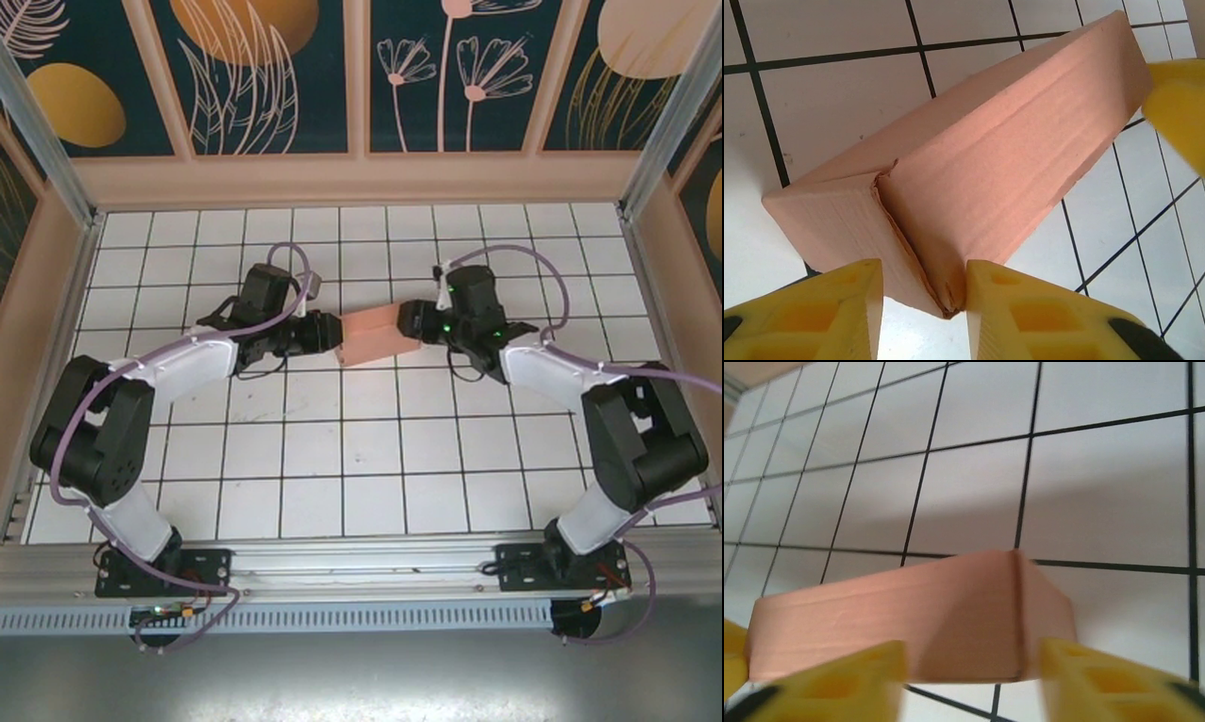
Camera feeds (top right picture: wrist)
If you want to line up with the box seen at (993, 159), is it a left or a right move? right
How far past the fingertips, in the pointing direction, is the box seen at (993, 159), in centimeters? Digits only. 2.2
